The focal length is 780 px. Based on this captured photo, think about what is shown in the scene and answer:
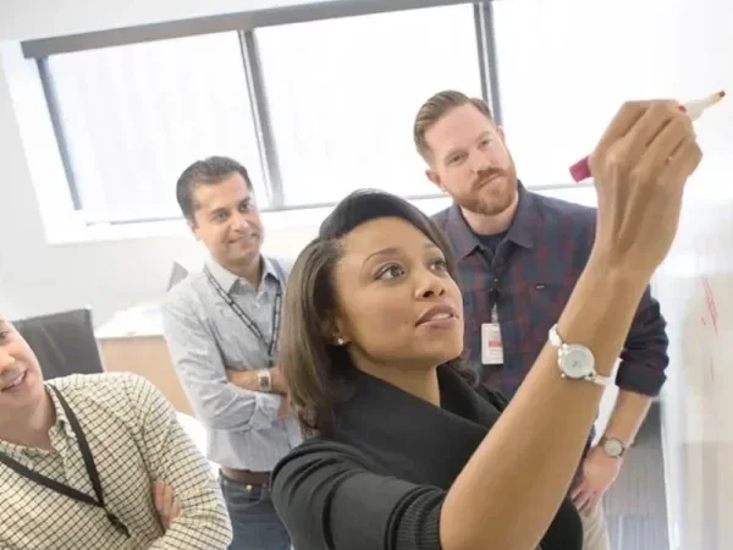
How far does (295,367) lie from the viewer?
1.11 m

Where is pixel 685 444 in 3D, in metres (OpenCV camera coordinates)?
(0.76, 0.40, 1.86)

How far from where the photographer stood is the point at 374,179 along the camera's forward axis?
13.4 feet

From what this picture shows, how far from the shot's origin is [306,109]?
3.99 meters

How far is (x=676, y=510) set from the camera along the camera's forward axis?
2458 mm

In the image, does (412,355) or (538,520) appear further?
(412,355)

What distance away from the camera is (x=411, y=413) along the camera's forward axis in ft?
3.35

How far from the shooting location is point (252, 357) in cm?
208

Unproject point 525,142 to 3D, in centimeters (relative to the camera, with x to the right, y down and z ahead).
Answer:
(77, -64, 377)

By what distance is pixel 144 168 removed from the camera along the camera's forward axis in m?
4.30

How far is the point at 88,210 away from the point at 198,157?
81 cm

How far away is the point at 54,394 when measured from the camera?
1.56 meters

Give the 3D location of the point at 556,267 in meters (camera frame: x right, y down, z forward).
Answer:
(0.39, -0.02, 1.61)

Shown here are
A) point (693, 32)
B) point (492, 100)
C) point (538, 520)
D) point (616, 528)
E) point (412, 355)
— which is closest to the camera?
point (538, 520)

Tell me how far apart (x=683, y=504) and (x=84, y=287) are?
3.33 m

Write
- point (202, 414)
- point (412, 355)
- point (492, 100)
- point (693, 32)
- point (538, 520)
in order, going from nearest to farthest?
point (538, 520) → point (412, 355) → point (693, 32) → point (202, 414) → point (492, 100)

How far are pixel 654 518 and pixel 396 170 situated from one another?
2.03 meters

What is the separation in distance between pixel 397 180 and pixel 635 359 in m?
2.58

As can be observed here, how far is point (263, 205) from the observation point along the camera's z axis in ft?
13.8

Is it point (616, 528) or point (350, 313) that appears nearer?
point (350, 313)

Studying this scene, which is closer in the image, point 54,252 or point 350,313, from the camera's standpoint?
point 350,313

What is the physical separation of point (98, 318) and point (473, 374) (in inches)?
135

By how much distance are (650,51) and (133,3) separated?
94.5 inches
